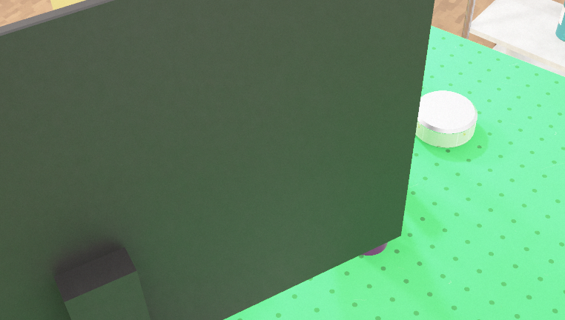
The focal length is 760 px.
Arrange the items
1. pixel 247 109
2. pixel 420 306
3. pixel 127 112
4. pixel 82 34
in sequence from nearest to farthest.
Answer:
pixel 82 34, pixel 127 112, pixel 247 109, pixel 420 306

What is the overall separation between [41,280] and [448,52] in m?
0.791

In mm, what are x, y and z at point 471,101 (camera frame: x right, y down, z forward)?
(270, -84, 1089)

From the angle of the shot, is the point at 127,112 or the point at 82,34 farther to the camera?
the point at 127,112

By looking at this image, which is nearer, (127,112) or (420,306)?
(127,112)

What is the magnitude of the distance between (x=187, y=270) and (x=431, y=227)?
1.309ft

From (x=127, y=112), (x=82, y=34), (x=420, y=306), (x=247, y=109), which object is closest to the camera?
(x=82, y=34)

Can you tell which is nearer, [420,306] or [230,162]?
[230,162]

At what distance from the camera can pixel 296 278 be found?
72.3cm

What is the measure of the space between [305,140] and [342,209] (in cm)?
11.2

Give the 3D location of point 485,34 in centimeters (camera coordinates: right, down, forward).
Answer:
(51.1, -31.7, 192.8)

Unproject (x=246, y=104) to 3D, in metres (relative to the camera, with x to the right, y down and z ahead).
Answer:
(-0.025, -0.040, 0.539)

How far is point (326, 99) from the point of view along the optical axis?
1.897 ft

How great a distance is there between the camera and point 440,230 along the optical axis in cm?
92.8

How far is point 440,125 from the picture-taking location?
1005mm

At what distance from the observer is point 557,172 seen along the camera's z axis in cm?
99.0

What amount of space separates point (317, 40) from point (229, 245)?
199mm

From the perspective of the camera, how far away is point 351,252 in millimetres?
742

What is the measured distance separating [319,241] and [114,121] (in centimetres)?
27.4

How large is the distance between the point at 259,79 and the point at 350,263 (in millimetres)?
420

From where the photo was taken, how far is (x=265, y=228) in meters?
0.646

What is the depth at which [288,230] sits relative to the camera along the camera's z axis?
665mm

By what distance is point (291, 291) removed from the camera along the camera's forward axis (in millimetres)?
872
